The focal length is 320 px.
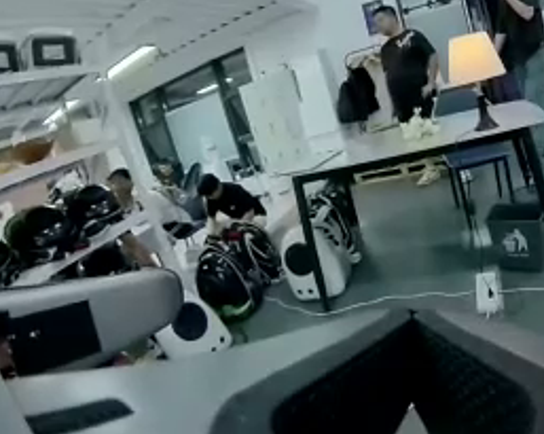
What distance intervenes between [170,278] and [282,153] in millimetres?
4675

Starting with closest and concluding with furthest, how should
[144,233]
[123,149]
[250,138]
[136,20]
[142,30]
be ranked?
[123,149]
[144,233]
[136,20]
[142,30]
[250,138]

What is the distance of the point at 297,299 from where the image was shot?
6.242 ft

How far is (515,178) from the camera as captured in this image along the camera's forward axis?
193.5 cm

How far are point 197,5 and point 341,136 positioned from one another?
8.047ft

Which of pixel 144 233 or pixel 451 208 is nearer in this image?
pixel 451 208

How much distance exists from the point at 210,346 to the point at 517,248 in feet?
4.99

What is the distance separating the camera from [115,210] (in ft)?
6.45

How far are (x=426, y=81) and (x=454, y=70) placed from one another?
5.112 ft

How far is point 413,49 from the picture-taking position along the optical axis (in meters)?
2.17

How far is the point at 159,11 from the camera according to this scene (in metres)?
3.31

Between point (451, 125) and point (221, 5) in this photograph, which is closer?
point (451, 125)

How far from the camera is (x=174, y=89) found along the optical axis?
612.3cm

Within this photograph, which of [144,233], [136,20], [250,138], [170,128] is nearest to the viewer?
[144,233]

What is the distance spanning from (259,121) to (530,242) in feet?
13.72

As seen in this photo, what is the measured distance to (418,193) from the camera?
252.9 centimetres

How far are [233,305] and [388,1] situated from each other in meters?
3.95

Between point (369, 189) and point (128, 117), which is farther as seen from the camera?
point (128, 117)

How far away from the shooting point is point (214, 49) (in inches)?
200.06

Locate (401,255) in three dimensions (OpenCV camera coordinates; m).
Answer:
(0.735, 0.245, 1.809)

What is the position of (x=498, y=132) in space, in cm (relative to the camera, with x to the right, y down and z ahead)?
(76.4, -28.2, 89.1)

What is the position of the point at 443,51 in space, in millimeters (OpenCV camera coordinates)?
(2138, -2199, 3460)

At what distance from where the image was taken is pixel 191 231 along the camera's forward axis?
3.78m
